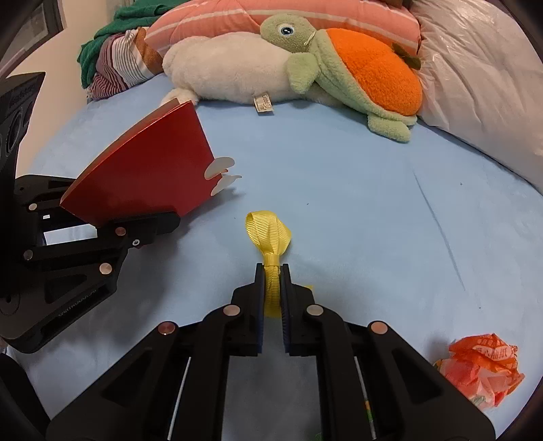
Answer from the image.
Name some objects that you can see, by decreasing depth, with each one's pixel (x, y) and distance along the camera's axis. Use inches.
white plush toy: [239, 67], 8.4 in
green turtle plush toy: [377, 80], 6.9 in

